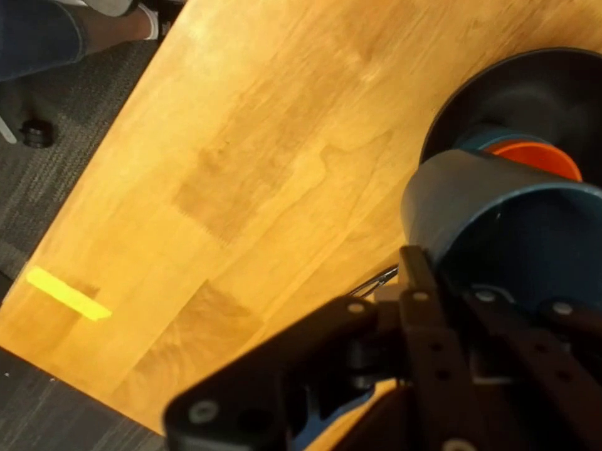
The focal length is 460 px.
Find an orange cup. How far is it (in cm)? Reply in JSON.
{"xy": [535, 154], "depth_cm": 29.5}
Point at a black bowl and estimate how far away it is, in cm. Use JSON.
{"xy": [560, 94], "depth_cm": 36.3}
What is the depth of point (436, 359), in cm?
9.3
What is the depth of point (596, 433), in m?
0.072
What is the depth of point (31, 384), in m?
1.594
